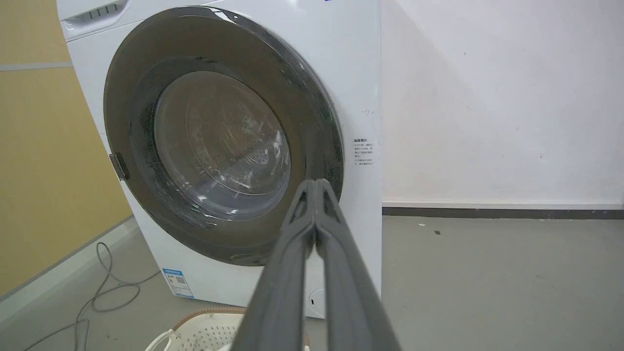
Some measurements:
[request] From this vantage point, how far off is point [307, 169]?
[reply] In camera coordinates, point [307, 169] has a depth of 15.6 in.
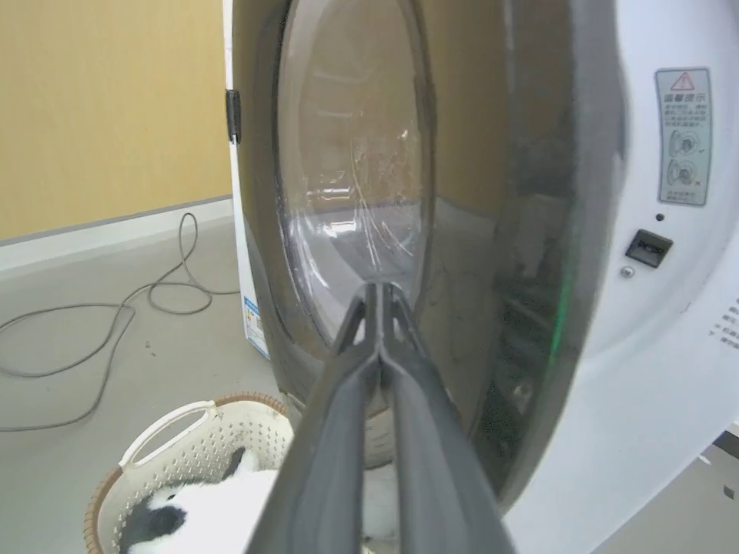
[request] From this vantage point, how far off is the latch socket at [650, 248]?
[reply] In camera coordinates, the latch socket at [650, 248] has a depth of 9.9 in.
